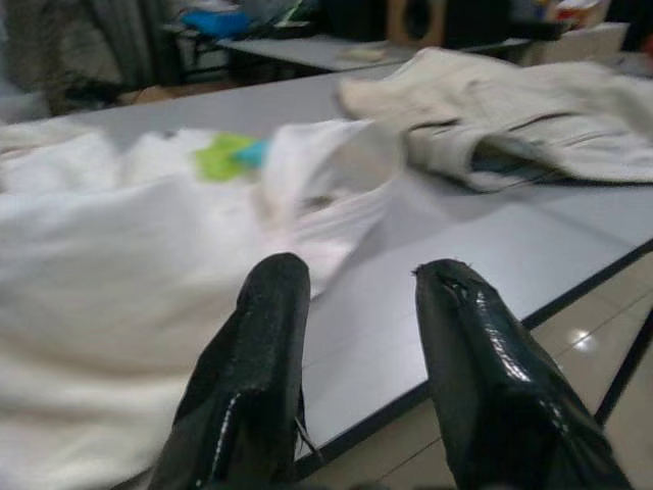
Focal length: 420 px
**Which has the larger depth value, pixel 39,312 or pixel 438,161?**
Pixel 438,161 is further.

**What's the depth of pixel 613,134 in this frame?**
Depth: 46.7 centimeters.

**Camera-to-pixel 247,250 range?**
It's about 19.7 centimeters away.

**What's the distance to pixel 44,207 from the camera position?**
Depth: 14.2 centimeters.

